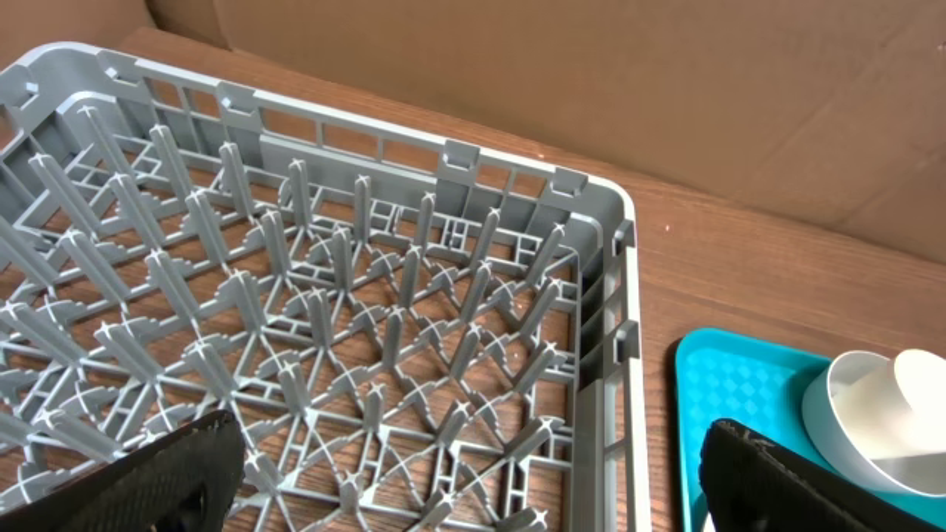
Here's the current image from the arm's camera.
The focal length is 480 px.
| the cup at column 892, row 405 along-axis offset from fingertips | 21 centimetres |
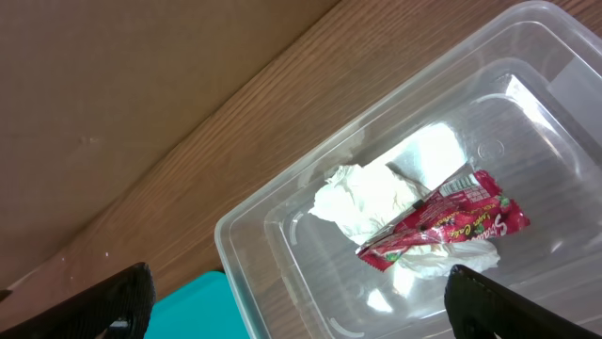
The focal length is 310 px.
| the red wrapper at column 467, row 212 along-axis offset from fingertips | 14 centimetres |
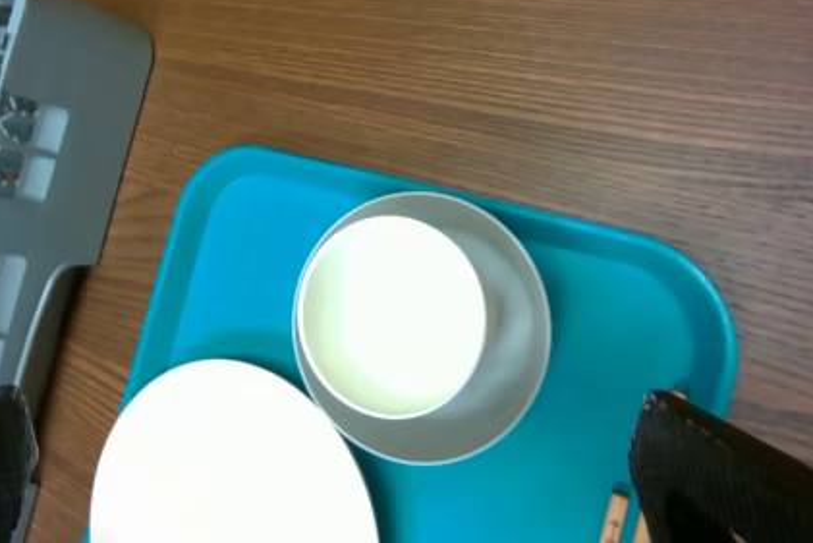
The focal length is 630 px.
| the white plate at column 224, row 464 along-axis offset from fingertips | 19 centimetres |
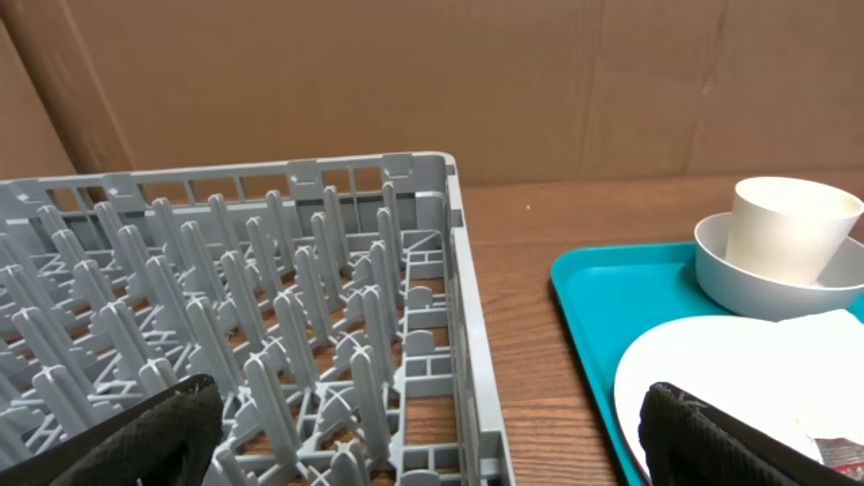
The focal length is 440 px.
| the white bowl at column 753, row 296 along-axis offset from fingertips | 20 centimetres |
